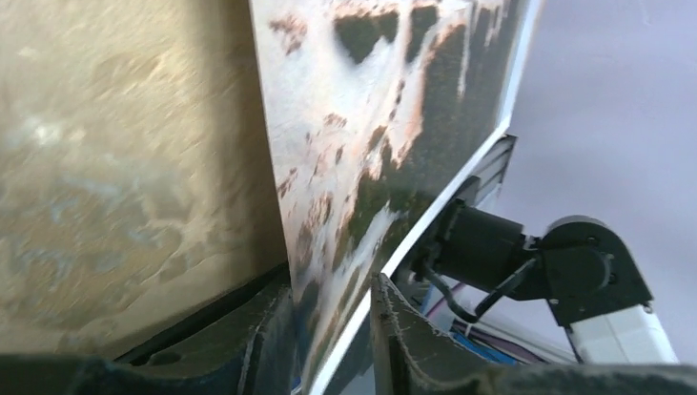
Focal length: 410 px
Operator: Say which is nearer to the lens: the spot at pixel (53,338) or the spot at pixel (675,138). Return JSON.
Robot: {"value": "spot at pixel (53,338)"}
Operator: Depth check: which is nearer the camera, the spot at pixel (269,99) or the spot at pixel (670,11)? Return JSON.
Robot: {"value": "spot at pixel (269,99)"}
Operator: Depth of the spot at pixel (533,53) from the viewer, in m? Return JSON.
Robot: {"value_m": 0.54}
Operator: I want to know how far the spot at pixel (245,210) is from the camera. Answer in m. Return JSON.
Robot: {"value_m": 0.12}
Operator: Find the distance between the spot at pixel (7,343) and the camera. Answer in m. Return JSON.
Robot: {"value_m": 0.08}
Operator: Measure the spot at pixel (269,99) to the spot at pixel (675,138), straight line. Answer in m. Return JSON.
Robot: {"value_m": 0.56}
